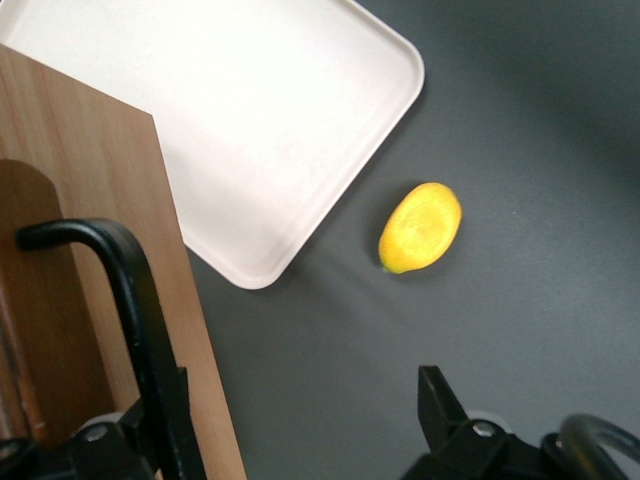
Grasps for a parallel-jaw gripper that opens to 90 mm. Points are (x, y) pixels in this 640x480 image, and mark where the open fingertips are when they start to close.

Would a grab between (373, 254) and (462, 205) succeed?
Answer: Yes

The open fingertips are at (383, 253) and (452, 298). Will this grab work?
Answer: No

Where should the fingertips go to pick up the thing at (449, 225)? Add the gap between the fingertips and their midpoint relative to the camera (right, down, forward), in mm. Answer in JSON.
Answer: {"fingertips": [[380, 208], [454, 248]], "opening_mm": 74, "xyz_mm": [83, -11, 345]}

